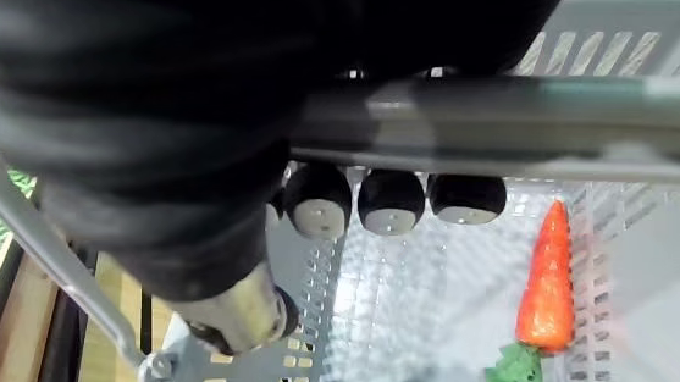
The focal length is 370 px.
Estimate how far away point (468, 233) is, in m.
0.36
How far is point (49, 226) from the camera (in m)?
0.12
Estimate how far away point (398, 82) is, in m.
0.07
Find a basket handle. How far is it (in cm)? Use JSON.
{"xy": [525, 120], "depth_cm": 7.2}
